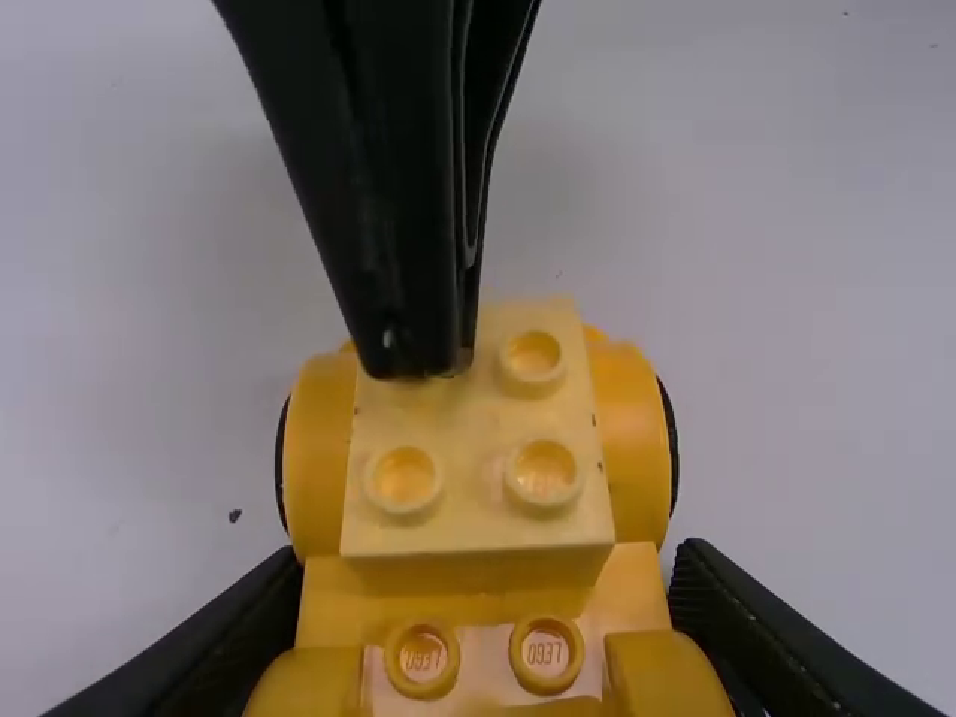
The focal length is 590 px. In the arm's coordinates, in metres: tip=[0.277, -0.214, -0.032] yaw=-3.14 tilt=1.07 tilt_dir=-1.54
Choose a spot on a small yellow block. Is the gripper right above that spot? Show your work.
Small yellow block: pixel (480, 462)
Where the gripper would land: (493, 575)
Offset right in the image ≈ 0.001 m
Offset up in the image ≈ 0.005 m
Image right, in the arm's axes = (cos(yaw), sin(yaw)) = (cos(-3.14), sin(-3.14)) = (-1.000, -0.002)
Image up, in the arm's axes = (-sin(yaw), cos(yaw)) = (0.002, -1.000)
Move = offset right × image right + offset up × image up = 0.001 × (-1.000, -0.002) + 0.005 × (0.002, -1.000) = (-0.001, -0.005) m
New position = tip + move = (0.277, -0.214) + (-0.001, -0.005) = (0.276, -0.219) m
Distance to move = √((-0.001)² + (-0.005)²) = 0.005 m
Lined up (within 0.02 m)? 0.005 < 0.02, so yes
